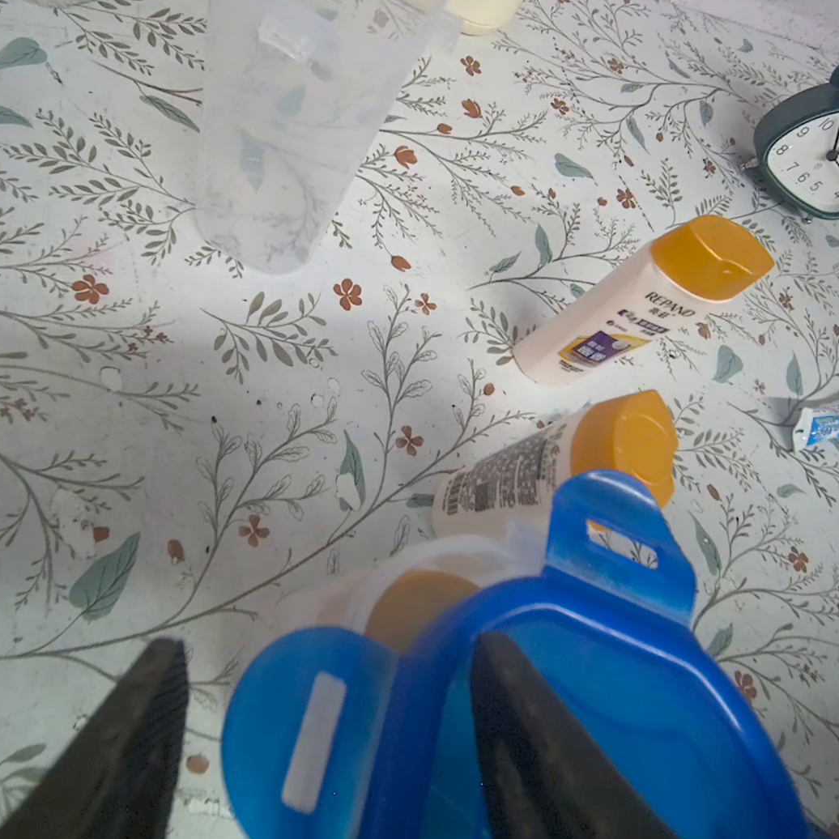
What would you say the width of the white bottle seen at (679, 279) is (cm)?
3.6
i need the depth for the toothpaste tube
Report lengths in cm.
33.5
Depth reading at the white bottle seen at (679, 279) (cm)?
21.6
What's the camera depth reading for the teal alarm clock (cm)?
39.4
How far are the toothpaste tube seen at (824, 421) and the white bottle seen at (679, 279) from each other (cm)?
21.3
